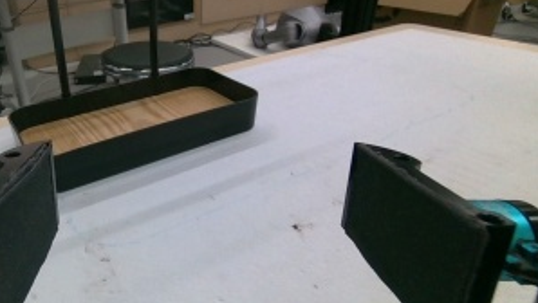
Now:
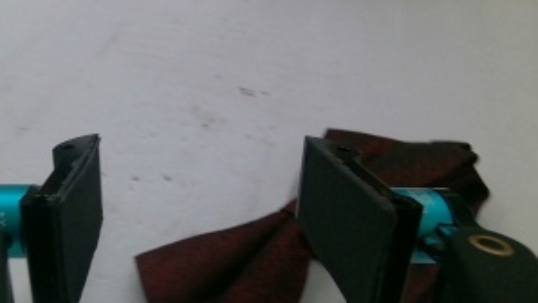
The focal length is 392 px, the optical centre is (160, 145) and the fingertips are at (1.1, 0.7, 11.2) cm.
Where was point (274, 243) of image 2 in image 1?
out of view
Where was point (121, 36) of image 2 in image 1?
[435, 161]
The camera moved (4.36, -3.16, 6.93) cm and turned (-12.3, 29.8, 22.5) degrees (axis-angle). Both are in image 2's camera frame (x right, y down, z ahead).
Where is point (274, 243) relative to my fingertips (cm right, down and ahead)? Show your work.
Match in image 1: out of view, so can't triangulate
Depth ≈ 12.8 cm
Right of the camera = (x - centre x) * depth / focal length = (274 - 160) * 12.8 / 392 = 3.7 cm
Down from the camera = (y - centre y) * depth / focal length = (243 - 145) * 12.8 / 392 = 3.2 cm
Offset = (right, down, depth) - fingertips = (3.7, 3.2, 12.8) - (1.1, 0.7, 11.2) = (2.6, 2.5, 1.6) cm
Is that point where the fingertips would close? no
